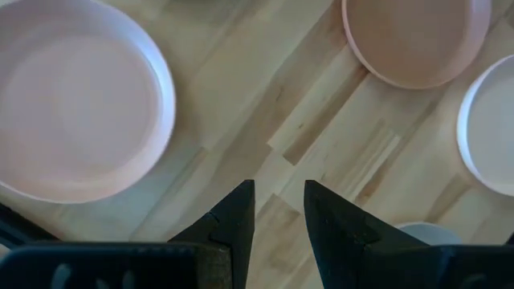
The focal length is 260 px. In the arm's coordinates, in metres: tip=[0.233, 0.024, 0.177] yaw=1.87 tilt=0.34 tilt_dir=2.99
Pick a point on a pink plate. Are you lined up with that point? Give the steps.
Pink plate: at (80, 104)
Where the gripper would land: (243, 155)
Gap right in the picture ≈ -0.170 m
Gap up in the picture ≈ 0.056 m
Picture right, in the arm's axes = (cos(yaw), sin(yaw)) = (cos(1.87), sin(1.87)) = (-0.295, 0.956)
Picture up, in the arm's axes = (-sin(yaw), cos(yaw)) = (-0.956, -0.295)
Move = gap right * picture right + gap up * picture up = -0.170 * (-0.295, 0.956) + 0.056 * (-0.956, -0.295) = (-0.003, -0.179) m
Target = tip + move = (0.233, 0.024) + (-0.003, -0.179) = (0.230, -0.155) m
Distance to move = sqrt((-0.003)^2 + (-0.179)^2) = 0.179 m
Lined up (within 0.02 m)? 0.179 >= 0.02, so no
